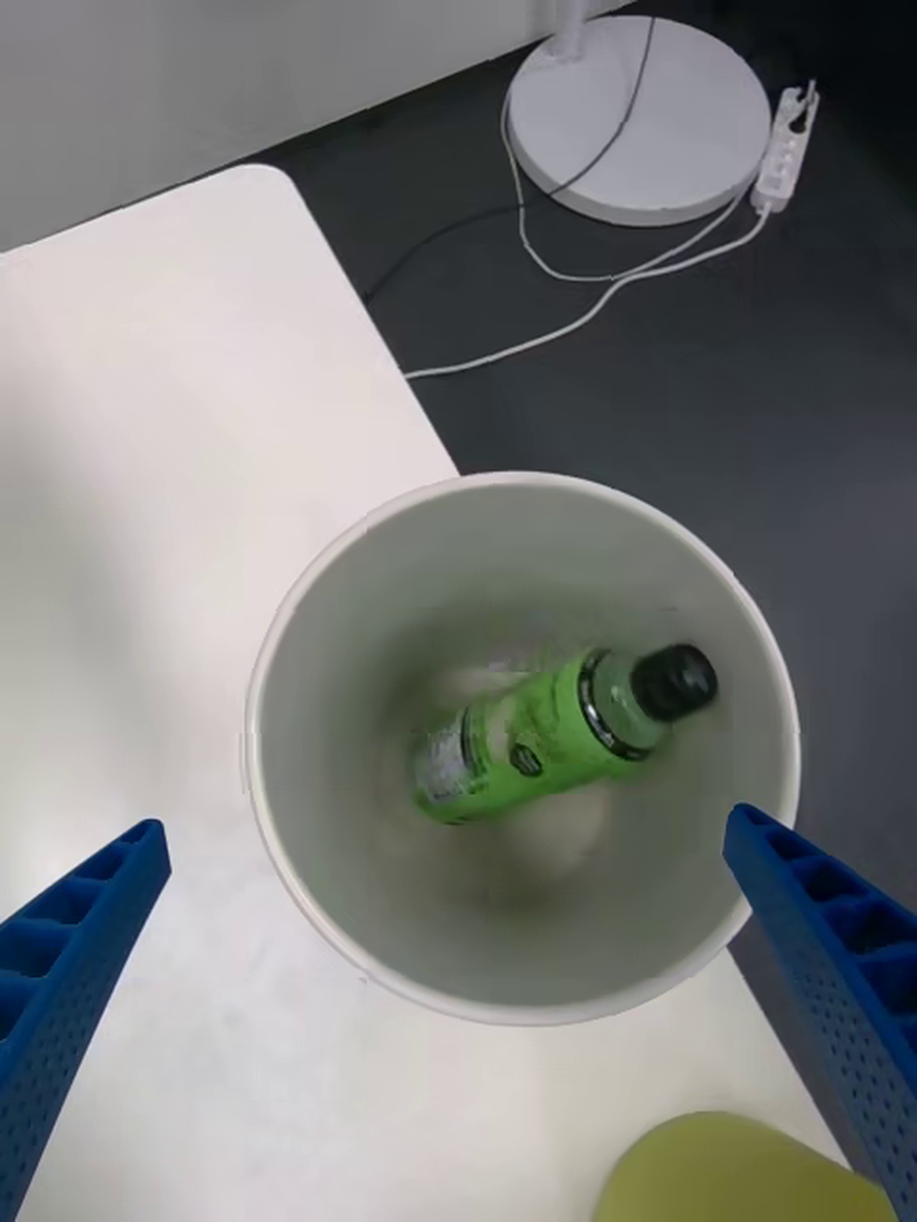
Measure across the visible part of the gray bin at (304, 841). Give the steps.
Actual span ≈ 20.7 cm
Edge pixels: (399, 991), (642, 504)
Apparent span = √((642 - 399)² + (991 - 504)²) = 544 px
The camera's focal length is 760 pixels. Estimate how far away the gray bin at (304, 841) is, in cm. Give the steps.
Depth = focal length · actual span / apparent span = 760 · 20.7 / 544 = 28.9 cm
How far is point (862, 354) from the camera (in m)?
1.47
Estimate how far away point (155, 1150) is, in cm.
43.6
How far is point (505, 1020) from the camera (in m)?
0.25
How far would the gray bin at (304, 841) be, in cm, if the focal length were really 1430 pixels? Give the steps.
Depth = focal length · actual span / apparent span = 1430 · 20.7 / 544 = 54.4 cm
